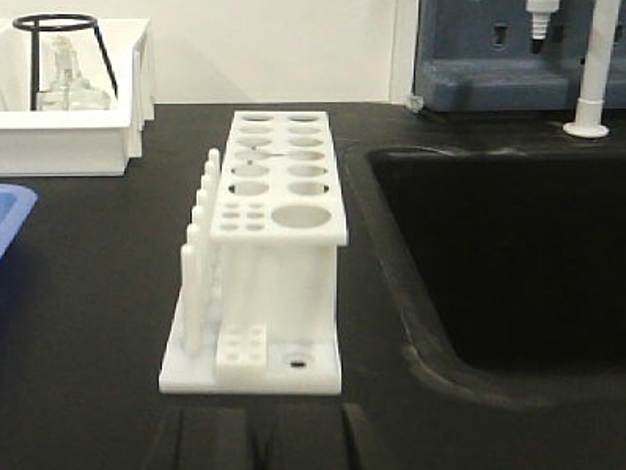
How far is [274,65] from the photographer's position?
0.96m

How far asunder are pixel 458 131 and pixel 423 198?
100 mm

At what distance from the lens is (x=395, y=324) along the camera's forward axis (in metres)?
0.49

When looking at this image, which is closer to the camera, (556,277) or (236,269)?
(236,269)

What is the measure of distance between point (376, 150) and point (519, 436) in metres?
0.46

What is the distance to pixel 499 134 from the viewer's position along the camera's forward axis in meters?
0.85

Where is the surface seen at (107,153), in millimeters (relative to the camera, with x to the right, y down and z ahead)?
(-189, -75, 713)

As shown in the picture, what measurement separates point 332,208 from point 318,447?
0.31 m

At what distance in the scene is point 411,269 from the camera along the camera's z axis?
0.56 m

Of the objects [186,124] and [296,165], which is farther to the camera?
[186,124]

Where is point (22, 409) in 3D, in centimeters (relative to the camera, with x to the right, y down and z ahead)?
(-15.3, 9.2, 40.3)

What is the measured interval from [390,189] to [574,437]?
44.1cm

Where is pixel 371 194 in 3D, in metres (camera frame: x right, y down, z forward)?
(0.052, -0.036, 0.694)

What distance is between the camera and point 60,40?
75.3 cm

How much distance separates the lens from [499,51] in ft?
3.11

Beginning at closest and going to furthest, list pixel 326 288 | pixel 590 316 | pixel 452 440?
pixel 452 440
pixel 326 288
pixel 590 316

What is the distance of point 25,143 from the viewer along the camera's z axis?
0.70m

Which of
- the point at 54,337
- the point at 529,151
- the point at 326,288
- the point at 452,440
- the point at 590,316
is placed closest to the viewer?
the point at 452,440

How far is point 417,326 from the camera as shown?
1.599ft

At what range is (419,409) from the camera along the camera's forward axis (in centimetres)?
41.3

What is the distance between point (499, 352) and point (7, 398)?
610mm

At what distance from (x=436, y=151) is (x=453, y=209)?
0.06m

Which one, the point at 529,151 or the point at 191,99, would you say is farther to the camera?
the point at 191,99
